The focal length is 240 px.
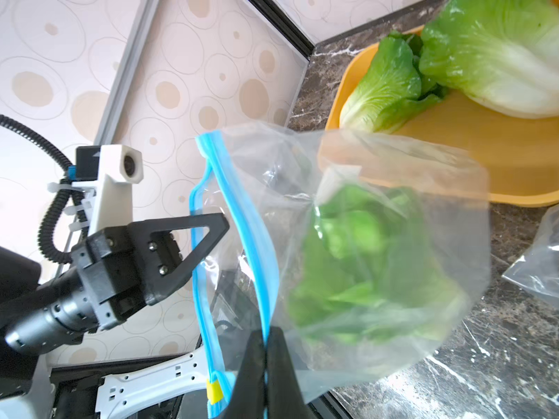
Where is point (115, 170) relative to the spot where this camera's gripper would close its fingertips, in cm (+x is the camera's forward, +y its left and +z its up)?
(10.2, 13.9, 8.2)

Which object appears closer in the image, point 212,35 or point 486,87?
point 486,87

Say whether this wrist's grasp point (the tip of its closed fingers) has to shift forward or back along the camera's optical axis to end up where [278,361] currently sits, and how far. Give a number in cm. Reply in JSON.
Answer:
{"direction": "back", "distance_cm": 2.1}

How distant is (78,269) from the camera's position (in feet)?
0.537

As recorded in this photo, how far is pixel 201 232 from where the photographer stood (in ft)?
0.697

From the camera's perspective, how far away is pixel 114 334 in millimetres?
618

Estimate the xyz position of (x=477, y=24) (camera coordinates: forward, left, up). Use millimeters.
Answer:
(286, -230, 201)

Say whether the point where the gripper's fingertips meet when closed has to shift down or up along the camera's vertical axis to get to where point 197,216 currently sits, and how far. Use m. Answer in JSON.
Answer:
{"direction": "up", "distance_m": 0.044}

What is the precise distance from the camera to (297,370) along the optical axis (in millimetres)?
102

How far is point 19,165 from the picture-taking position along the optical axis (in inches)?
16.98

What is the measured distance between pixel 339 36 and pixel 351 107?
33.9 centimetres

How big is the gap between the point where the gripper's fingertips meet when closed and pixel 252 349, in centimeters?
1.8

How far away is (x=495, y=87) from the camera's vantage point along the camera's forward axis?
0.295 meters

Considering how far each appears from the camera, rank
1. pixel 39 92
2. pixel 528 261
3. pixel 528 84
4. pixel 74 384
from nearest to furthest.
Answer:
pixel 528 261, pixel 528 84, pixel 74 384, pixel 39 92

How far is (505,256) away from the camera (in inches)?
12.29

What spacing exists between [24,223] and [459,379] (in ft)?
2.594

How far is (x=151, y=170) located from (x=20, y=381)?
46.6cm

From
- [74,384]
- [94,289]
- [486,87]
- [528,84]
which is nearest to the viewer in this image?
[94,289]

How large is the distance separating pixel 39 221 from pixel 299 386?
655 mm

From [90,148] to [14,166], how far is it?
0.419 m

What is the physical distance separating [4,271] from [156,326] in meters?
0.617

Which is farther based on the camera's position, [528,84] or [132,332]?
[132,332]

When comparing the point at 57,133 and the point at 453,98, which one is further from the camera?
the point at 57,133

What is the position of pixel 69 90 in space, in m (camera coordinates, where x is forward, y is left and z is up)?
(0.453, 0.434, 0.228)

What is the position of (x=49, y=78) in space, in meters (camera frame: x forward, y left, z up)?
(0.433, 0.456, 0.242)

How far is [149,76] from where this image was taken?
53.3 cm

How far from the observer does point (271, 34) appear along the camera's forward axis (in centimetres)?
69.5
